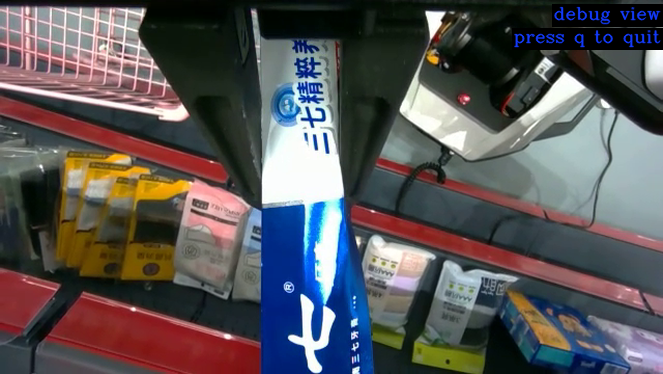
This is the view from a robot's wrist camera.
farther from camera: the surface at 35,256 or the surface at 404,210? surface at 404,210
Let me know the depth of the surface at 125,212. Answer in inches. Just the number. 24.0
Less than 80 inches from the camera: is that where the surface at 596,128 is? Yep.
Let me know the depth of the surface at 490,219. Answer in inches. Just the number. 43.0
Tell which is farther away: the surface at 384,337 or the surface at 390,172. surface at 390,172
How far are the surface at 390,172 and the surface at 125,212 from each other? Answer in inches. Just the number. 28.8
